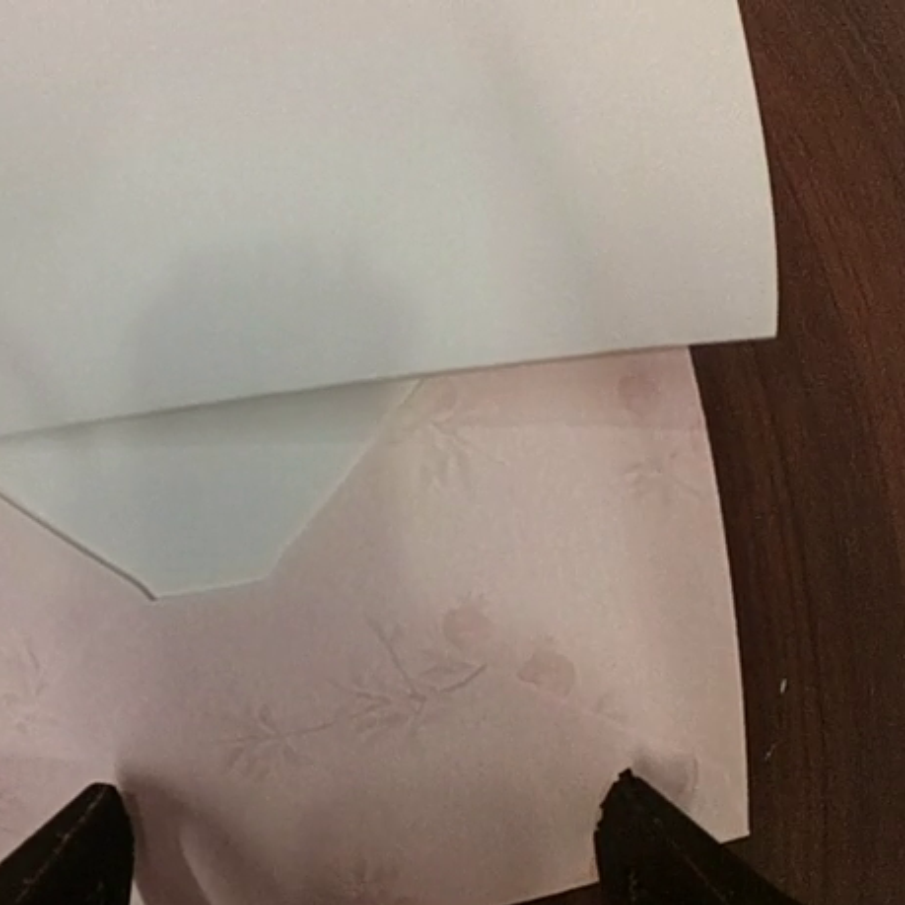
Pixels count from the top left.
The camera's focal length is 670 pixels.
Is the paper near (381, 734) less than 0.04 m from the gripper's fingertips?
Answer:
Yep
